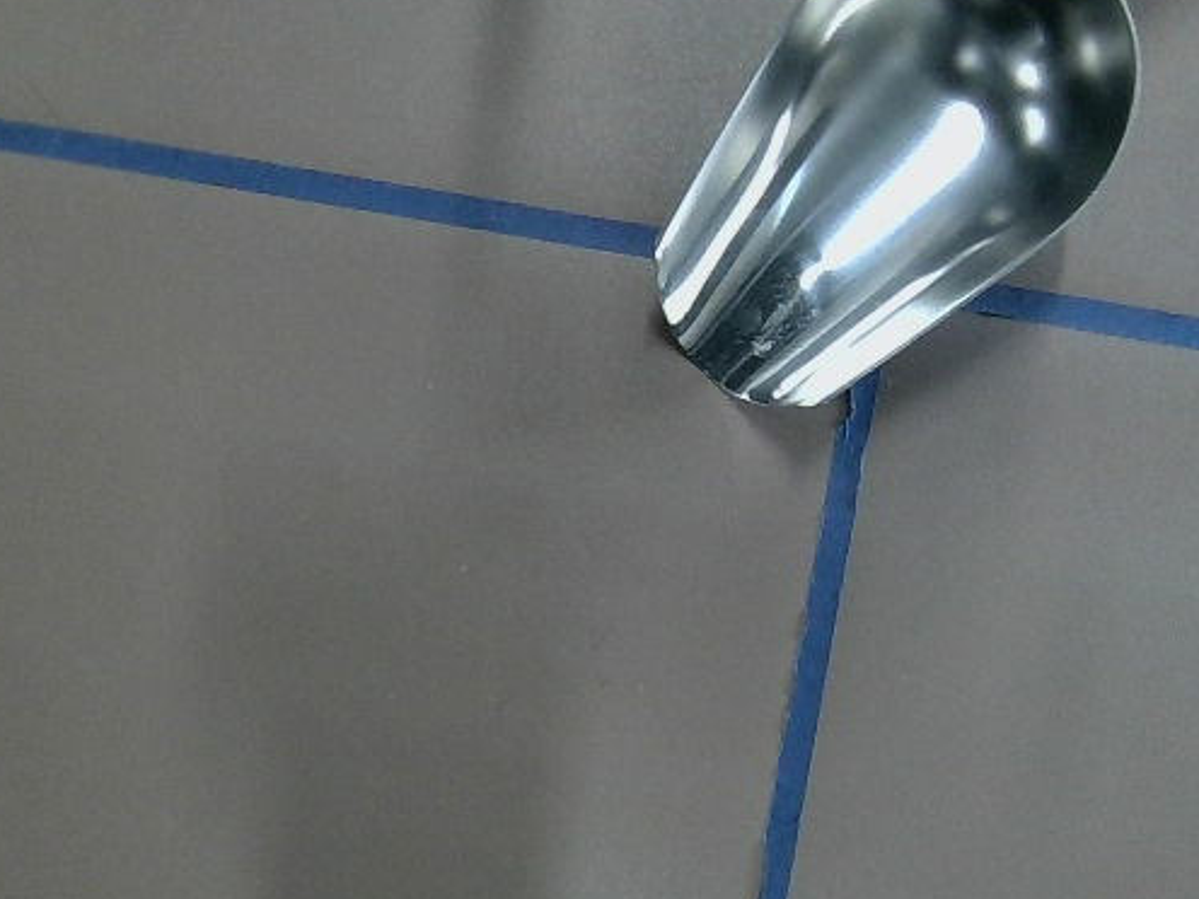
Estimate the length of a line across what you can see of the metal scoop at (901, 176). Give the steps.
Physical size: about 9.5 cm
Edge pixels: (749, 82), (1029, 255)
Size in pixels = sqrt((1029 - 749)^2 + (255 - 82)^2) = 329 px
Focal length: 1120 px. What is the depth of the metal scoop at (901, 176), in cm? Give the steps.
Distance = focal length * physical size / size in pixels = 1120 * 9.5 / 329 = 32.3 cm
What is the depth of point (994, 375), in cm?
35.1
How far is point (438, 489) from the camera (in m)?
0.356
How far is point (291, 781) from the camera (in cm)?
35.8
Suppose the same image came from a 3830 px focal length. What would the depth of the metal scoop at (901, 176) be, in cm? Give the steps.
Distance = focal length * physical size / size in pixels = 3830 * 9.5 / 329 = 110.6 cm
